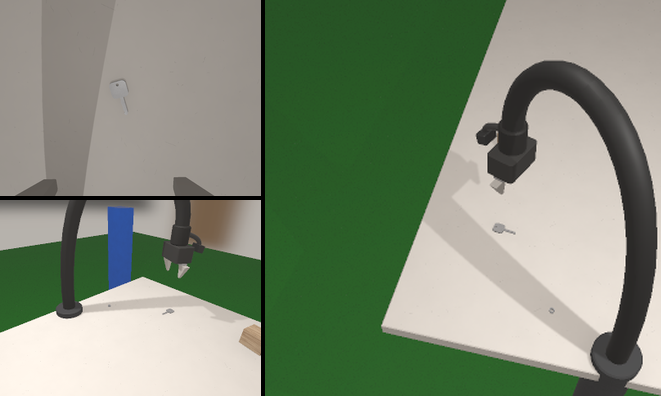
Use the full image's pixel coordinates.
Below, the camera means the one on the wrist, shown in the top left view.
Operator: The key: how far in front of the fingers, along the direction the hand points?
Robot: Around 5.9 inches.
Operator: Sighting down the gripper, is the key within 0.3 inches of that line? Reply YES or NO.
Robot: NO.
